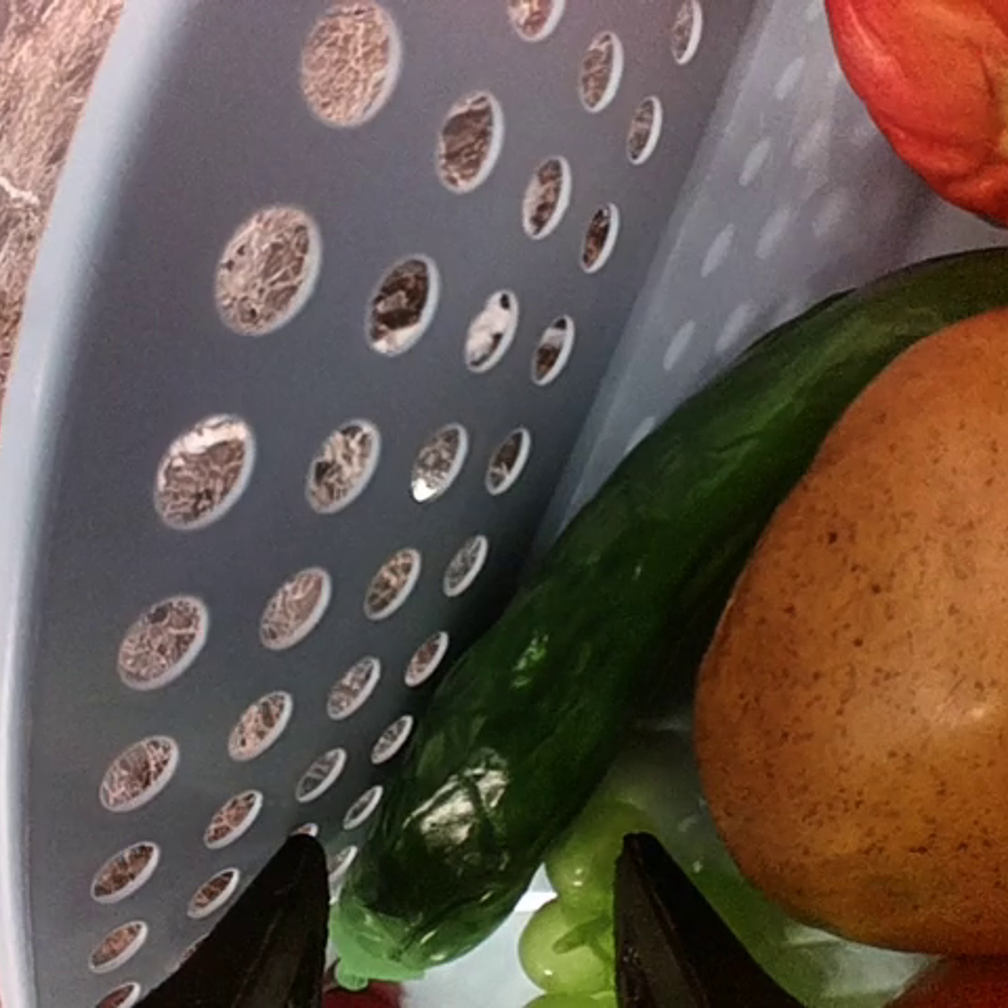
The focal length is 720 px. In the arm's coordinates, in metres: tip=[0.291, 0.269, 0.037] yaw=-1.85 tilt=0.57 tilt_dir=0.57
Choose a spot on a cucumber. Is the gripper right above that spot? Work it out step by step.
Cucumber: at (528, 715)
Where the gripper would land: (472, 870)
Error right in the image ≈ 0.008 m
Error up in the image ≈ 0.026 m
Image right, in the arm's axes = (cos(yaw), sin(yaw)) = (cos(-1.85), sin(-1.85)) = (-0.276, -0.961)
Image up, in the arm's axes = (-sin(yaw), cos(yaw)) = (0.961, -0.276)
Move = error right × image right + error up × image up = 0.008 × (-0.276, -0.961) + 0.026 × (0.961, -0.276) = (0.023, -0.015) m
Target = tip + move = (0.291, 0.269) + (0.023, -0.015) = (0.314, 0.254) m
Distance to move = √(0.023² + (-0.015)²) = 0.027 m
Lined up (within 0.02 m)? 0.027 ≥ 0.02, so no
